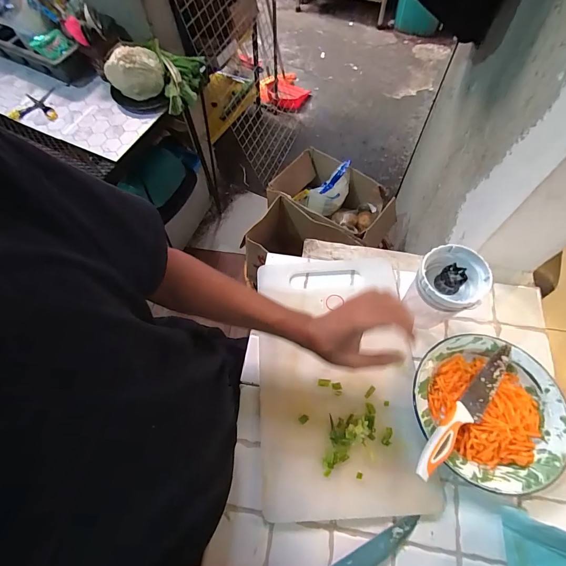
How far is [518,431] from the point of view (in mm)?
463

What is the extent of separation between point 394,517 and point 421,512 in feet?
0.122

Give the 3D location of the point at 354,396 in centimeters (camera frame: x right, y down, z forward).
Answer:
(11.1, 17.8, 51.1)

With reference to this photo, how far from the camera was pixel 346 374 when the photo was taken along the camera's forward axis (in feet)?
1.712

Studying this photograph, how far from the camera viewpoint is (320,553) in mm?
436

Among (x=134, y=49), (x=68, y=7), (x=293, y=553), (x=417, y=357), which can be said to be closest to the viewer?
(x=293, y=553)

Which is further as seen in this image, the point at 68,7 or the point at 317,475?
the point at 68,7

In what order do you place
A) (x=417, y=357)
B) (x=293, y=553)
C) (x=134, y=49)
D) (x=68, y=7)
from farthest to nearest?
(x=68, y=7), (x=134, y=49), (x=417, y=357), (x=293, y=553)

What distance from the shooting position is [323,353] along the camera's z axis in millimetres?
440

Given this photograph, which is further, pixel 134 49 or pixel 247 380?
pixel 134 49

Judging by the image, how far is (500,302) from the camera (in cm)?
58.5

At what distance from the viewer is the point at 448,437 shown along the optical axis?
0.444 m

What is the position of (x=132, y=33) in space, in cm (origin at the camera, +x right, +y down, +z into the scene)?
(-54.2, -89.6, 117.4)

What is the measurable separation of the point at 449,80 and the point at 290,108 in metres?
1.482

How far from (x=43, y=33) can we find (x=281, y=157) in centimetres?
122.4

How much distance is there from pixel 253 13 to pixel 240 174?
77.9cm

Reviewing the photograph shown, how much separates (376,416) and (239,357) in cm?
24.2

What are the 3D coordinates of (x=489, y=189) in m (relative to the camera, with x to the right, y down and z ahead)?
(0.378, -0.171, 0.596)

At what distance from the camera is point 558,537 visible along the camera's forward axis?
1.010ft

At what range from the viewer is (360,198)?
1.089 meters

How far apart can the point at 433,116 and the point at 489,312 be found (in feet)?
2.316

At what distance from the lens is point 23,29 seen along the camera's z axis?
106.5cm

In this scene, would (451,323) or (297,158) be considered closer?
(451,323)
